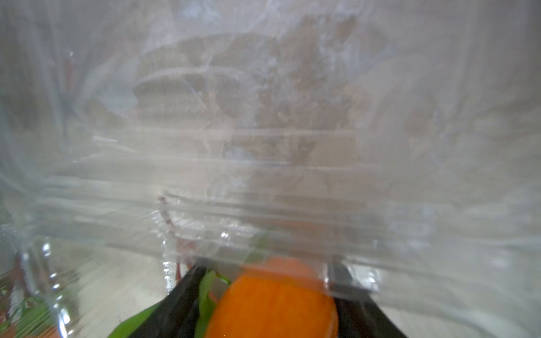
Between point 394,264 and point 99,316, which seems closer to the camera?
point 394,264

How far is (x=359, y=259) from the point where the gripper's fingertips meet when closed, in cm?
5.2

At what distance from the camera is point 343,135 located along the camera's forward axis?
9.6 cm

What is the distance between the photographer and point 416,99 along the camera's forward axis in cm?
8.5

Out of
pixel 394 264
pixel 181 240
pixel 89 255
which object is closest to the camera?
pixel 394 264

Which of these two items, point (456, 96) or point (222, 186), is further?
point (222, 186)

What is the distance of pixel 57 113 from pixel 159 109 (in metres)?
0.091

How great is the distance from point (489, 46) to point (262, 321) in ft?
0.424

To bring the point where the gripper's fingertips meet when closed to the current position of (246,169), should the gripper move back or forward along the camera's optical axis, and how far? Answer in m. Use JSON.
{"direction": "forward", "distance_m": 0.019}

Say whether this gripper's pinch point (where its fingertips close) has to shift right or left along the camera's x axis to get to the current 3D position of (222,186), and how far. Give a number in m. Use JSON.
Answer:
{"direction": "left", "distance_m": 0.029}

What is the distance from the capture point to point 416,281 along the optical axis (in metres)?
0.100

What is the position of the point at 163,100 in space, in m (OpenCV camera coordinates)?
(-0.063, -0.038, 0.116)

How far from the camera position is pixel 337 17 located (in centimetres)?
8.7

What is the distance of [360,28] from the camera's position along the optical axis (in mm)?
85

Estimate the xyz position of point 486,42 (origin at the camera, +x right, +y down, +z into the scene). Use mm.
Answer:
(87, -46, 75)

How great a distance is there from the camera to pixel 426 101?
84mm

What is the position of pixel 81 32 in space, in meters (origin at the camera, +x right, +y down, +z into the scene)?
(-0.118, -0.080, 0.120)

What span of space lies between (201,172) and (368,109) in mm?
101

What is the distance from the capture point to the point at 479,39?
0.076 m

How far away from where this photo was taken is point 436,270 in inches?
3.81

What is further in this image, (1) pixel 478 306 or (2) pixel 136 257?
(2) pixel 136 257

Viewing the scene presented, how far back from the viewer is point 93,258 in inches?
6.73

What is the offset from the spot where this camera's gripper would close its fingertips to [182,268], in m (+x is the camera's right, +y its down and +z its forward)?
(-0.064, 0.020, 0.048)

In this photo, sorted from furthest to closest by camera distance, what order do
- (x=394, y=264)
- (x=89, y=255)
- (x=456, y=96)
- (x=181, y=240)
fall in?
1. (x=89, y=255)
2. (x=181, y=240)
3. (x=394, y=264)
4. (x=456, y=96)

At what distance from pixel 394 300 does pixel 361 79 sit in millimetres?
111

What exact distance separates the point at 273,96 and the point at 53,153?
18.3cm

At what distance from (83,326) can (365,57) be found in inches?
12.97
